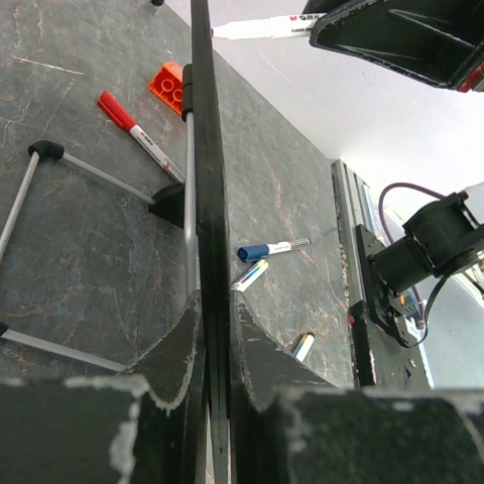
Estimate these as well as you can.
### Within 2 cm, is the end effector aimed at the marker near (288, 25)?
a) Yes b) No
b) No

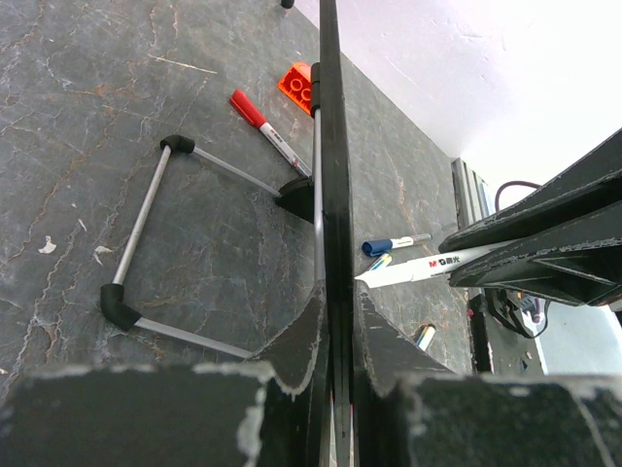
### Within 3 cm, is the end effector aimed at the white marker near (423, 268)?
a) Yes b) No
b) No

